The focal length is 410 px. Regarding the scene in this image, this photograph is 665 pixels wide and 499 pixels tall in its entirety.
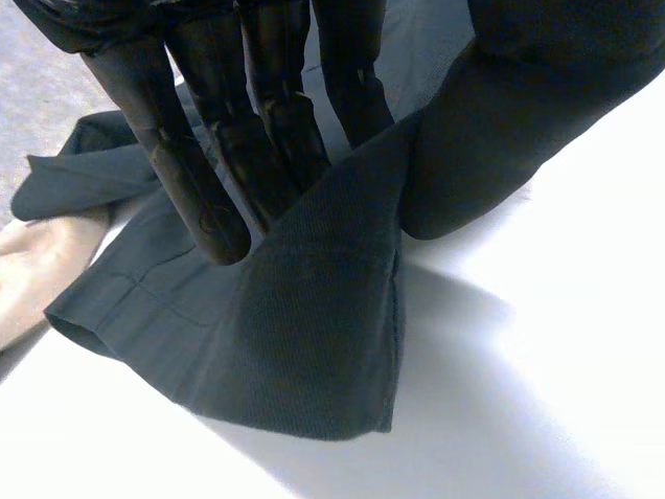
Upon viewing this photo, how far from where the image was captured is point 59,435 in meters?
0.212

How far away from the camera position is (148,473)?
0.173 meters

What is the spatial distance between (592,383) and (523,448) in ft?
0.113

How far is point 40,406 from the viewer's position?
0.236 metres

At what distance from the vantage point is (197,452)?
0.172 m

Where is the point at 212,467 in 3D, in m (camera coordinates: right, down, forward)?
(-0.049, 0.089, 0.165)

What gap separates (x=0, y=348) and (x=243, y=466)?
21.4 centimetres

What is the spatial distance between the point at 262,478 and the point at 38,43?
2.200ft

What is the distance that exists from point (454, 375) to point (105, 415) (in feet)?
0.574

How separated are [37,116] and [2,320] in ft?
1.465

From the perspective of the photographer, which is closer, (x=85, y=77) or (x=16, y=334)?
(x=16, y=334)

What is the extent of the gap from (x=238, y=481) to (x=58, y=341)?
18.6 cm

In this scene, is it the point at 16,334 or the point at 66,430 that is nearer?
the point at 66,430

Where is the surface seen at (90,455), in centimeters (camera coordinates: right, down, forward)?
(-11.5, 9.8, 19.3)

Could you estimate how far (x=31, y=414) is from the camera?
23.3 centimetres

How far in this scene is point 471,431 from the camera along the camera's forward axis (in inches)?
5.52

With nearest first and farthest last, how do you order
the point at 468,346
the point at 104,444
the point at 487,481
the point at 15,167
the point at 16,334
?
1. the point at 487,481
2. the point at 468,346
3. the point at 104,444
4. the point at 16,334
5. the point at 15,167

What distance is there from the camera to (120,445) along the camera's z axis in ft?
0.621

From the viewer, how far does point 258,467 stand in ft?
0.525

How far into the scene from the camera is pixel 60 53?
0.582 m

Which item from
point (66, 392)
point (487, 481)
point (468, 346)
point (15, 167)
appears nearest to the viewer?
point (487, 481)

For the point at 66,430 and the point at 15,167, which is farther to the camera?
the point at 15,167

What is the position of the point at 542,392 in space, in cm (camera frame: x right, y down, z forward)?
(7.4, 5.1, 14.3)
